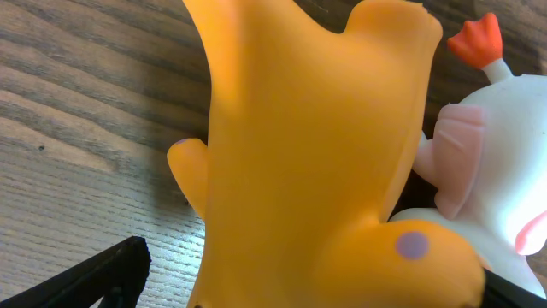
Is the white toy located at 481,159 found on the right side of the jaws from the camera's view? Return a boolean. true
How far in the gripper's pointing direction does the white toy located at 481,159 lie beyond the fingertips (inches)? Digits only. 0.4
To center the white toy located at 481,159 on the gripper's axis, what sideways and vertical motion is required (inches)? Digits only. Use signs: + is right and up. [2.7, 1.2]
